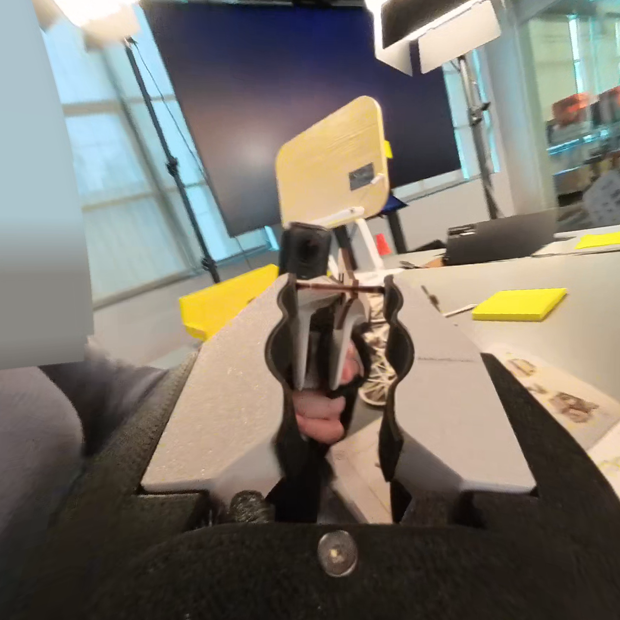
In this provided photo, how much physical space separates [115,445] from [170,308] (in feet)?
10.071

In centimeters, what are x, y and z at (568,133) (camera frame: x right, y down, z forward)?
(370.8, -252.9, 463.6)

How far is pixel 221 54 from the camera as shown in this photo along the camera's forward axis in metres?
1.593

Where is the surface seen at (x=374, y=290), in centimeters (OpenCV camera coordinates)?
(2.8, -0.8, 14.6)

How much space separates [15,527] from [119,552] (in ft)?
0.724

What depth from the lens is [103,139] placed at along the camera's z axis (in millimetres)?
2735

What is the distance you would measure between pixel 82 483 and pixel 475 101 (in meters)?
1.002

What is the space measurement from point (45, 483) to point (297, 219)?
749 mm

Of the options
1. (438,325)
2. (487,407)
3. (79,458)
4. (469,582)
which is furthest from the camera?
(79,458)

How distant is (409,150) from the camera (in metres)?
2.081

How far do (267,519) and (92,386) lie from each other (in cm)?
37.1

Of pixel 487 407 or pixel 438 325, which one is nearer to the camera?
pixel 487 407

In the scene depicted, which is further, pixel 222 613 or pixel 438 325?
pixel 438 325

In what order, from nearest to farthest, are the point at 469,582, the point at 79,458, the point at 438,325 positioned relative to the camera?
the point at 469,582 → the point at 438,325 → the point at 79,458

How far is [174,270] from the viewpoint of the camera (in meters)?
2.978

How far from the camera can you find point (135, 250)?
2.849m

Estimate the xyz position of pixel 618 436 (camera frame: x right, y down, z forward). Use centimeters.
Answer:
(15.5, 6.3, 15.9)

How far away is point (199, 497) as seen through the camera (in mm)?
63

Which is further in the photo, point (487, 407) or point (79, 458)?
point (79, 458)

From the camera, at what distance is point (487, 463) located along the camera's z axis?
0.063 m

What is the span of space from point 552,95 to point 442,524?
648.9cm

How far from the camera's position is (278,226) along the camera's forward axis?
3.271m

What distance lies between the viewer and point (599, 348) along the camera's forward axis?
259 mm
